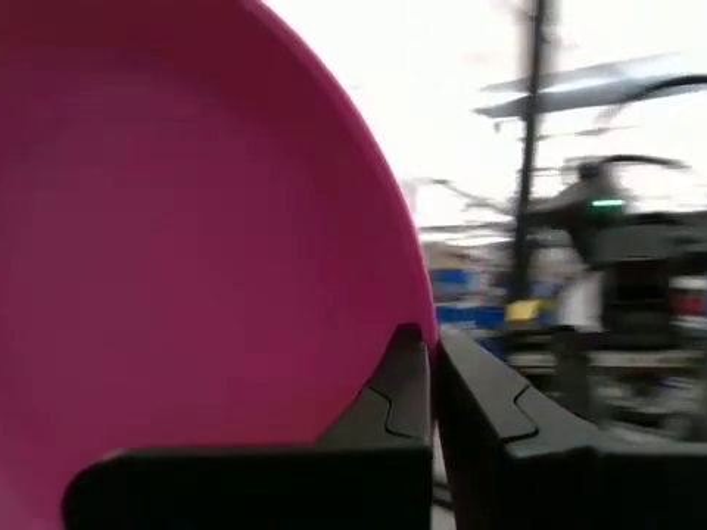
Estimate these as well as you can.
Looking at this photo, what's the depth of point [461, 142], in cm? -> around 349.3 centimetres
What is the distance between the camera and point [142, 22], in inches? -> around 4.9 inches
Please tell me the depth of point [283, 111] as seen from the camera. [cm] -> around 12.2 centimetres
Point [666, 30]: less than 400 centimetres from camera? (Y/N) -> Y
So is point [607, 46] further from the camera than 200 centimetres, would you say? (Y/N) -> Y
